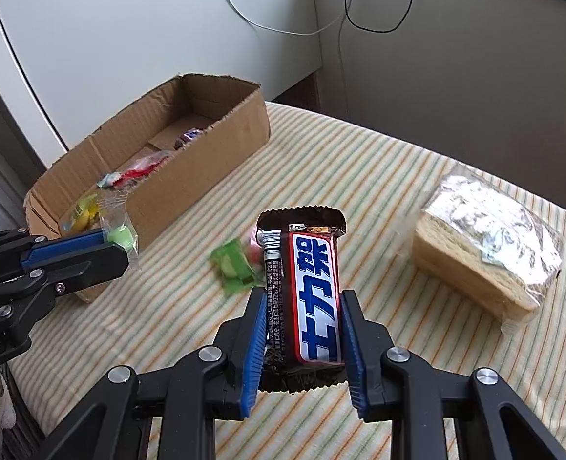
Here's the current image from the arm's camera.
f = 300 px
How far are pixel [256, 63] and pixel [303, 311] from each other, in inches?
22.7in
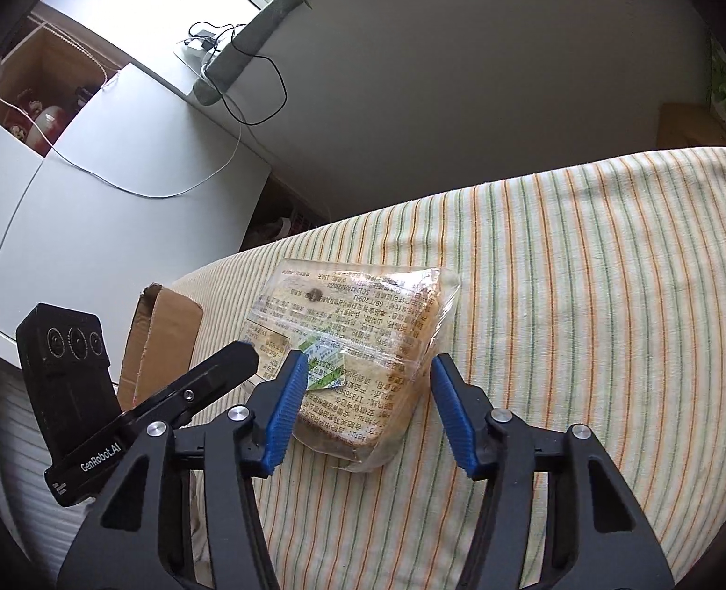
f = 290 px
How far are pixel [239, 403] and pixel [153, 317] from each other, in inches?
5.8in
